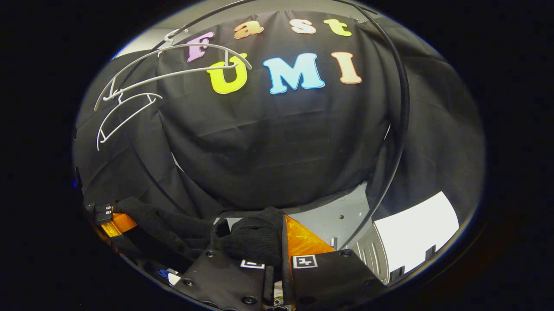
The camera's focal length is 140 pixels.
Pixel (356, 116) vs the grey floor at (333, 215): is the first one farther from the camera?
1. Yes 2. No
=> 2.
